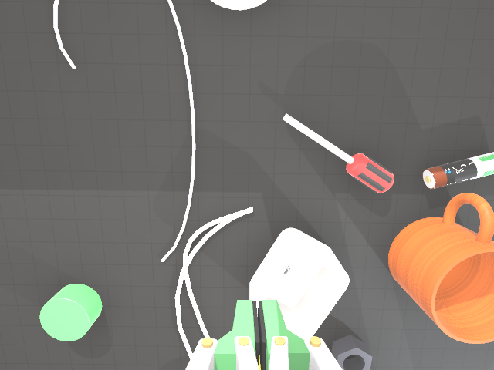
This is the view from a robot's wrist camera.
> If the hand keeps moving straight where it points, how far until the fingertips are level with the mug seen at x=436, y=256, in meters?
0.097 m
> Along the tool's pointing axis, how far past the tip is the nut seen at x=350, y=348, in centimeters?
13.5 cm
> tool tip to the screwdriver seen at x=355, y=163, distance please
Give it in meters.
0.182 m
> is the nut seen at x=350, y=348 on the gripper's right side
yes
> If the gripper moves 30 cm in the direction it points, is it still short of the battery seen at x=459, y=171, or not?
no
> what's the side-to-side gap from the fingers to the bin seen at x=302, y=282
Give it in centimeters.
right: 6.0 cm
